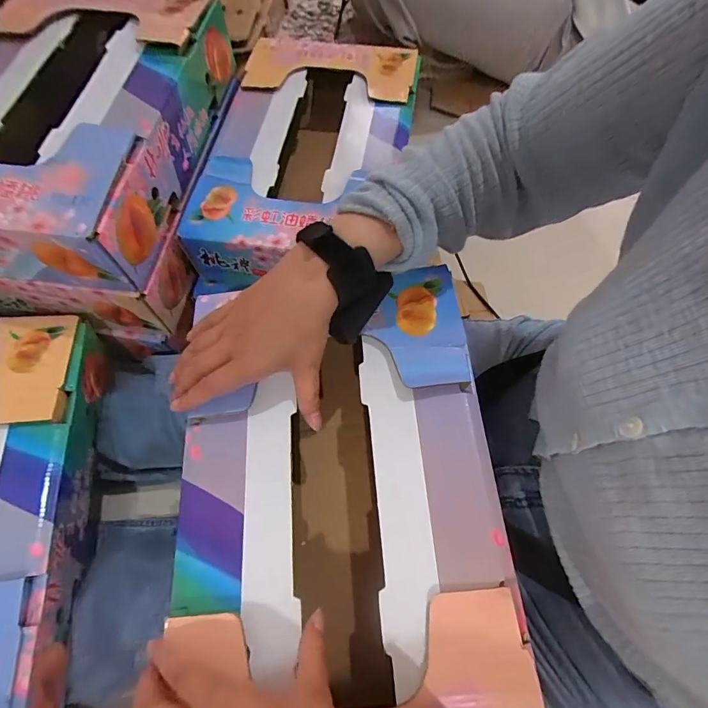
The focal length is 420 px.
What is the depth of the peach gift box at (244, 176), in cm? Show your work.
Edges: (355, 45), (244, 287)
True size ~ 38.5 cm
Size in pixels = sqrt((355 - 244)**2 + (287 - 45)**2) = 266 px
Distance from the camera = focal length * true size / size in pixels = 420 * 38.5 / 266 = 60.8 cm
